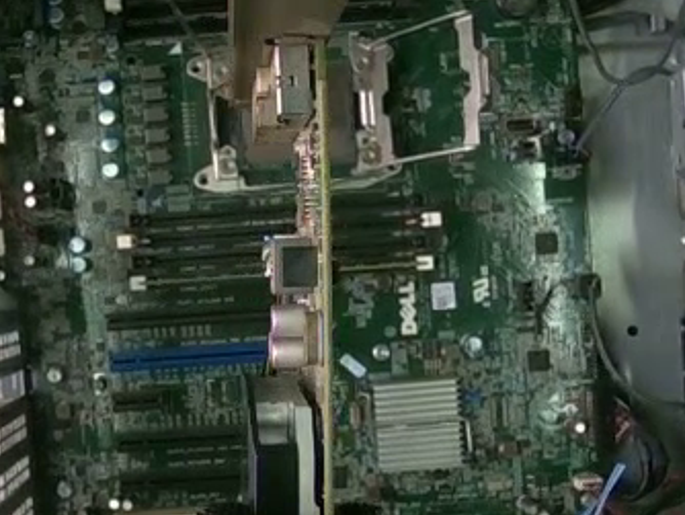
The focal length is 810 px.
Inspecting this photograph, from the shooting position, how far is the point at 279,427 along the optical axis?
0.143 m

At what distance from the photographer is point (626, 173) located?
43.5 centimetres

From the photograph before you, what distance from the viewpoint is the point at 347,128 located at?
40.7 centimetres

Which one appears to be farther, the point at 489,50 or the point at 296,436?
the point at 489,50

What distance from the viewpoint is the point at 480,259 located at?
1.363 ft

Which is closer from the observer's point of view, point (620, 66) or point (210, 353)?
point (210, 353)

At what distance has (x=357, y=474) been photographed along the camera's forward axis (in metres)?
0.408

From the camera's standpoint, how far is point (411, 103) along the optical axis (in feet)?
1.354

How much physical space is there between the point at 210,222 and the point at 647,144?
8.97 inches

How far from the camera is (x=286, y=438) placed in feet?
0.464

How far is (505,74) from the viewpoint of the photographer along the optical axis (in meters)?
0.419

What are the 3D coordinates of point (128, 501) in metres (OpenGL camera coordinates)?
(-0.106, -0.122, -0.389)

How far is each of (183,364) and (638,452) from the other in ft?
0.762

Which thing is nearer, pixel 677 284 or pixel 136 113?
pixel 136 113

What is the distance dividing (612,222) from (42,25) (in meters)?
0.308

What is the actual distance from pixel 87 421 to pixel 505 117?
26.0 centimetres

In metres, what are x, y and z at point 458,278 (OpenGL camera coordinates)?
(0.057, -0.011, -0.414)

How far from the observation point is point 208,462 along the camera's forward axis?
0.401 meters

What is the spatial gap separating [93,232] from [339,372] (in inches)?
5.62

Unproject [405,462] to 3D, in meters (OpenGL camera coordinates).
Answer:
(0.031, -0.103, -0.406)

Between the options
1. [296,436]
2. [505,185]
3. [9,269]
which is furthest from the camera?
[505,185]

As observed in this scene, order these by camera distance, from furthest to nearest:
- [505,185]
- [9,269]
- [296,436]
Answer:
[505,185] → [9,269] → [296,436]

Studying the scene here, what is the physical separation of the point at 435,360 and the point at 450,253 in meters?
0.054
